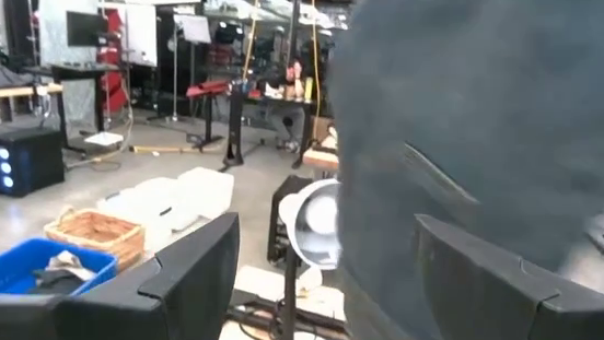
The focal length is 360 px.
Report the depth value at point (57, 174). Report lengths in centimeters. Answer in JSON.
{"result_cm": 313.2}
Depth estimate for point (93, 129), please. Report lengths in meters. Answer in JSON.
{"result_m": 4.162}
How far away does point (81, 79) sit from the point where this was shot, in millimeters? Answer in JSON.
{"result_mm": 3624}
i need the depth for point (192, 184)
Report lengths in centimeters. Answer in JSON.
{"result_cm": 292.4}
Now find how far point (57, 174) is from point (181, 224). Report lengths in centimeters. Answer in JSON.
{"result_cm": 140.8}
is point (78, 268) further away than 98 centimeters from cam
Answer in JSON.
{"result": true}
